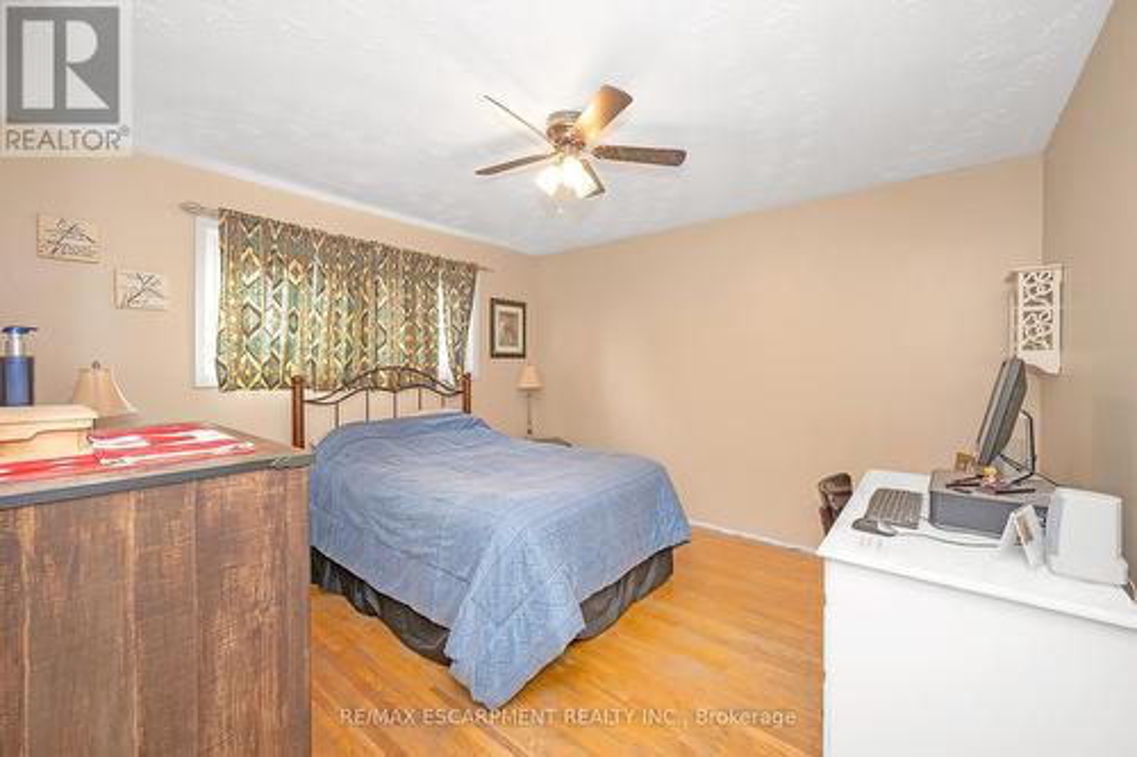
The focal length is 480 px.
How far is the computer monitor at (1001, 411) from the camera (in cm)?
147.3
